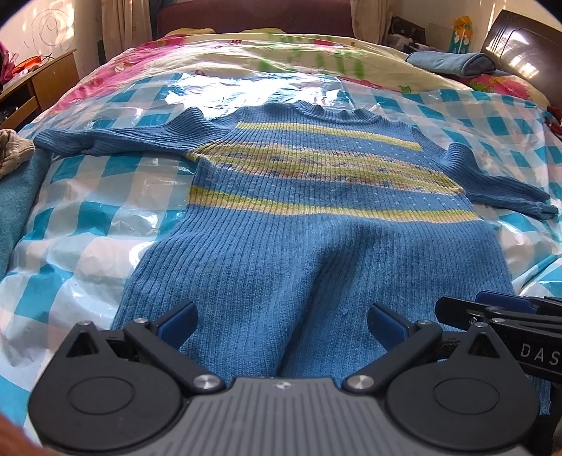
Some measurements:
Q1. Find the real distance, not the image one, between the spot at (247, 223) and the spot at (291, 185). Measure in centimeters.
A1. 8.0

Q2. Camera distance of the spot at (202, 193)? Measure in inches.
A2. 10.2

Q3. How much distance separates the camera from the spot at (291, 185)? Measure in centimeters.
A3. 28.3

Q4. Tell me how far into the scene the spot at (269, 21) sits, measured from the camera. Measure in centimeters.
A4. 146.0

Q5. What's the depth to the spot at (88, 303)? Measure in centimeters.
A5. 15.0

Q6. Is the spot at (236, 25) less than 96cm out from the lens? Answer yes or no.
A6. No.

